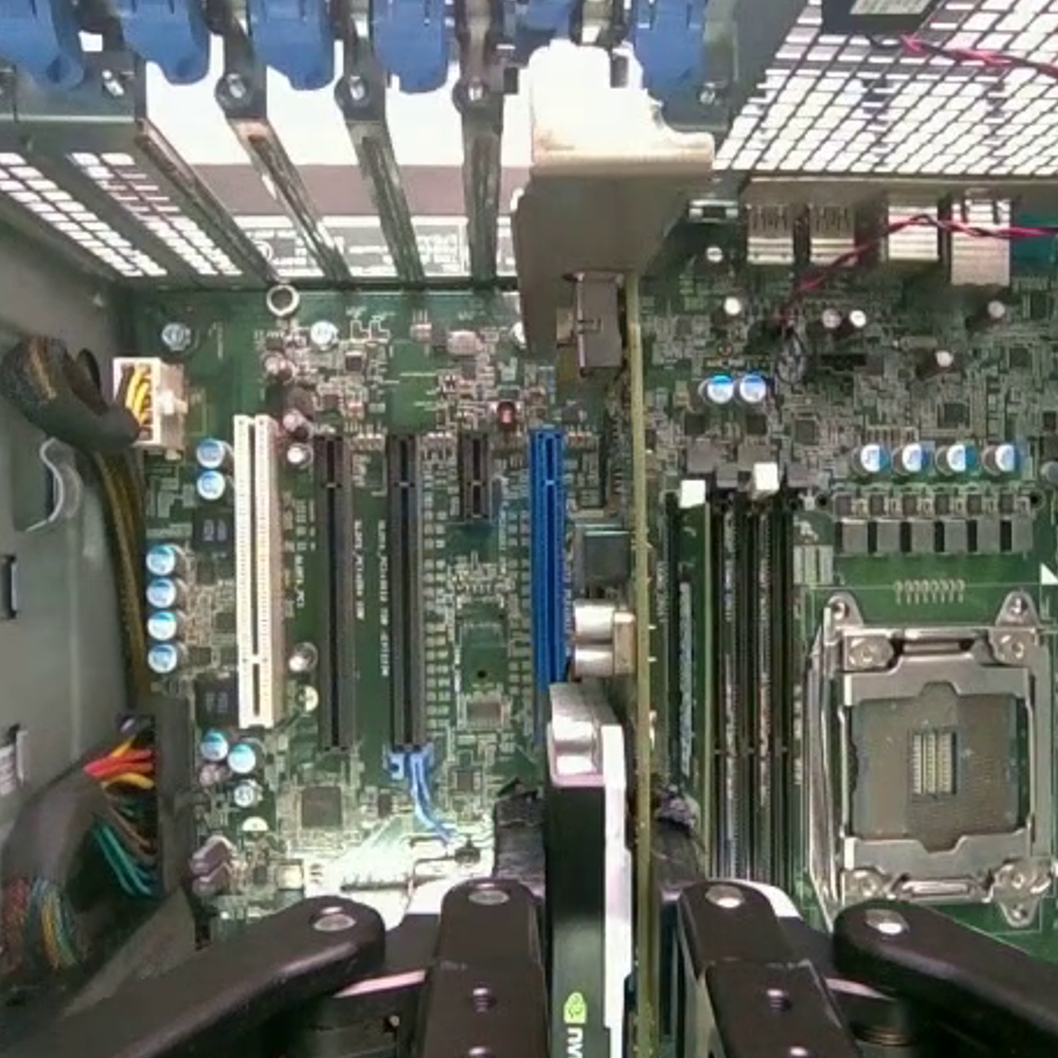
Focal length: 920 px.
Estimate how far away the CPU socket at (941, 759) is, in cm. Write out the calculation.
Actual size: about 7.7 cm
Endpoints: (808, 761), (1052, 758)
Apparent size = sqrt((1052 - 808)^2 + (761 - 758)^2) = 244 px
Depth = focal length * actual size / apparent size = 920 * 7.7 / 244 = 29.0 cm
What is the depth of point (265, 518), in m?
0.253
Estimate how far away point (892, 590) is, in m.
0.274
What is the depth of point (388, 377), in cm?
26.5
